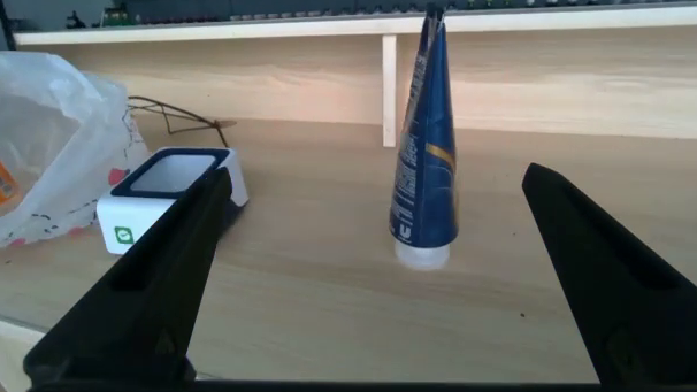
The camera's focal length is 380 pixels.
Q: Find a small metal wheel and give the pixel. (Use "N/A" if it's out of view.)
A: N/A
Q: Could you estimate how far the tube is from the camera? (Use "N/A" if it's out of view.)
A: 24.9 cm.
